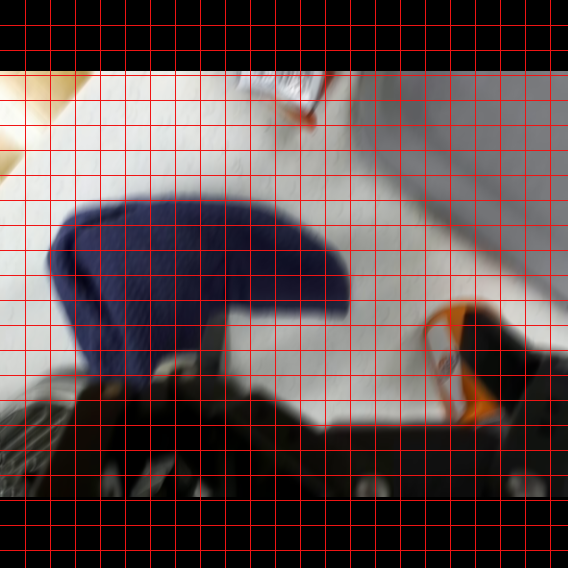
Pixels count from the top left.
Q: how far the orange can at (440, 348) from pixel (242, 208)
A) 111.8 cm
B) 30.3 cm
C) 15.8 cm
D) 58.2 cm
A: C
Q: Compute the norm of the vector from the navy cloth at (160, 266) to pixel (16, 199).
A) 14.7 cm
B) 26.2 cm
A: A
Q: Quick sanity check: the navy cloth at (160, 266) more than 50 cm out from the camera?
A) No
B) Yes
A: A
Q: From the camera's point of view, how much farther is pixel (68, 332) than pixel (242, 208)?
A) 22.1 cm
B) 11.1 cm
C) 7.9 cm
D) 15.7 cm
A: B
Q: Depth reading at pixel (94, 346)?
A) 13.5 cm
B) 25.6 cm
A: B
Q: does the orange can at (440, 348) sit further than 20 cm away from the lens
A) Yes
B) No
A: A
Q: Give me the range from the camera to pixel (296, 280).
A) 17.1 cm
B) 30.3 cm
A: B
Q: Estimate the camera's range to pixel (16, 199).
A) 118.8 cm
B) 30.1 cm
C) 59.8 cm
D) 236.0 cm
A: B
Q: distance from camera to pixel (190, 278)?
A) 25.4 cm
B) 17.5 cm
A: A
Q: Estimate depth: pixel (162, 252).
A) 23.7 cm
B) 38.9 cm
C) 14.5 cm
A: A
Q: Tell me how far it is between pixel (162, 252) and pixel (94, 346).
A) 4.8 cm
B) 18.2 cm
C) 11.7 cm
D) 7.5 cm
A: D
